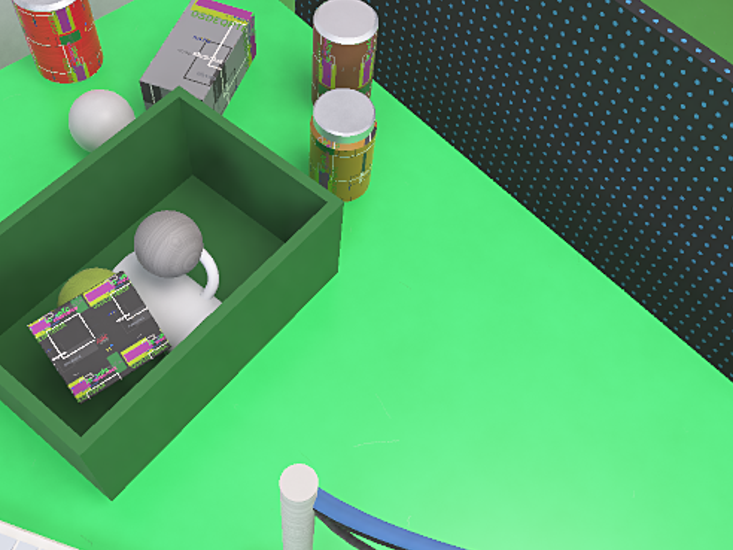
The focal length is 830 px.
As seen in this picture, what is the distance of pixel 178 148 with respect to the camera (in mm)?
819

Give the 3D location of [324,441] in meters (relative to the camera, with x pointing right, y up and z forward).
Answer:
(-0.038, -0.149, 0.735)

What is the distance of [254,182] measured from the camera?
789 millimetres

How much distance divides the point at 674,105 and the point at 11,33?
3.134 feet

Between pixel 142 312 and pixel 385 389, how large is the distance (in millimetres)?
236

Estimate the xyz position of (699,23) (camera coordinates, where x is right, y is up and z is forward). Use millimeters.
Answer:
(913, 690, 2290)

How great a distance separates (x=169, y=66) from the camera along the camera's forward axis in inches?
34.06

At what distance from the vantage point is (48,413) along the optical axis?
0.606 meters

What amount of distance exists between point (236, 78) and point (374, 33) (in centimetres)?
17.9

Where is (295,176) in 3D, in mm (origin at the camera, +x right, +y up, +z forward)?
(-63, 87, 734)

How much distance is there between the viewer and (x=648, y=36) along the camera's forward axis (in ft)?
2.630

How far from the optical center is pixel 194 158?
841mm

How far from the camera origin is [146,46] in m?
0.962

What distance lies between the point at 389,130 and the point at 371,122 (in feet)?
0.465

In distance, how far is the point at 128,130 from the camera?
0.746 m

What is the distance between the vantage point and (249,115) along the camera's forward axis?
92.1 centimetres
